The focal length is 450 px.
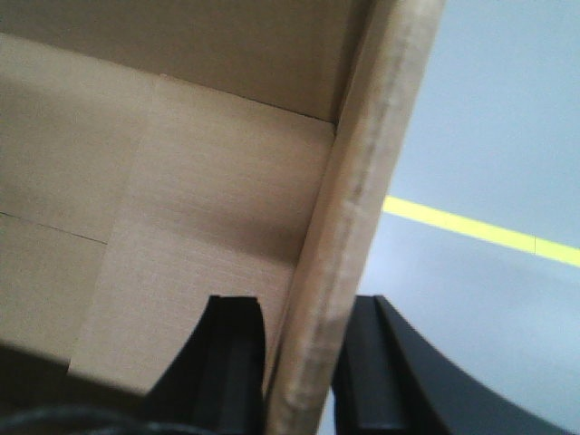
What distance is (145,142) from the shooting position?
1.029ft

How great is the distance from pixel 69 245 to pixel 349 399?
287 millimetres

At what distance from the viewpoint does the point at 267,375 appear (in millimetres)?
129

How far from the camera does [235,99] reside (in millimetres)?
309

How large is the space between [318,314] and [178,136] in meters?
0.26

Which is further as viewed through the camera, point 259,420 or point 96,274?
point 96,274

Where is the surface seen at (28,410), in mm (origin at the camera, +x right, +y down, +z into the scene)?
(-168, 136, 289)

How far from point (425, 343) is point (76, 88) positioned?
30.8 centimetres

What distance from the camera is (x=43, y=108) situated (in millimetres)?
317

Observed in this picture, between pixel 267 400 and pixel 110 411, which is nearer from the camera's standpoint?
pixel 267 400

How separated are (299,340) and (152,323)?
0.25m

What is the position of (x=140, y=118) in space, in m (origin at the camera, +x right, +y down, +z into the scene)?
(-0.103, -0.057, 0.312)

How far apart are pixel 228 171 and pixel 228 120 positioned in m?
0.04

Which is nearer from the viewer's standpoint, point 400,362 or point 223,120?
point 400,362

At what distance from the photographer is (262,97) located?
0.29 meters

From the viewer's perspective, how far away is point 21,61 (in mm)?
321

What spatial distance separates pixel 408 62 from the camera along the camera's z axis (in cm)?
7.0

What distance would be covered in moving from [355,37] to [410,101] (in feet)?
0.41

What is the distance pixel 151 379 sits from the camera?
0.976ft

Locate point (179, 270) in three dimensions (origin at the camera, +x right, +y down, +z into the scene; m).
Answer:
(-0.074, 0.047, 0.303)

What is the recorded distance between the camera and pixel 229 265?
0.30 metres
